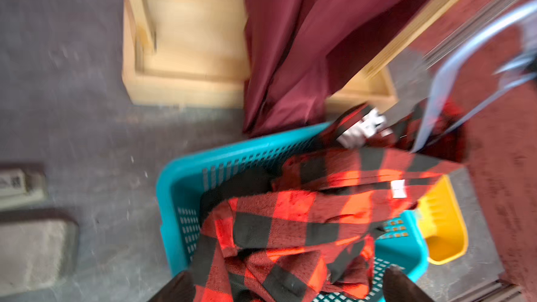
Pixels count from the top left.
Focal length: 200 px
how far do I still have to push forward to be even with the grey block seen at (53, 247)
0.099 metres more.
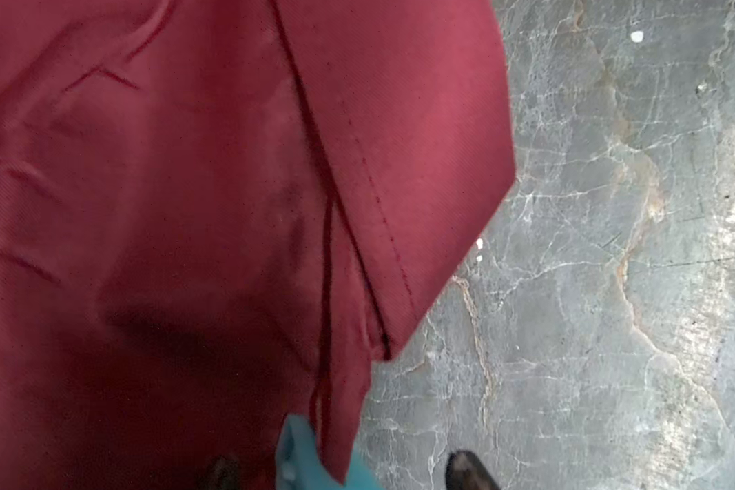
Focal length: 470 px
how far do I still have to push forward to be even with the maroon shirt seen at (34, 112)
0.047 metres more.
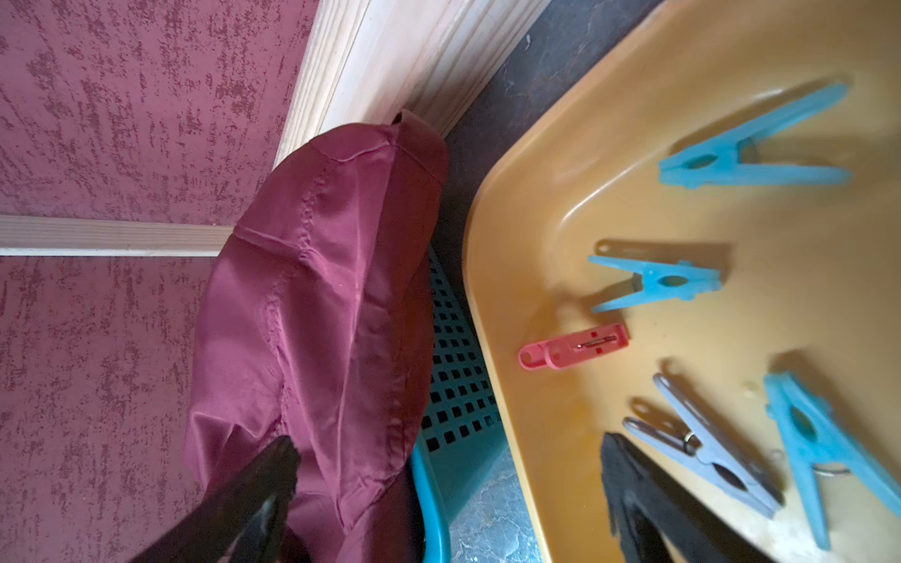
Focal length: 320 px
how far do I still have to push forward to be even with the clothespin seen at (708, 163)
0.080 metres more.
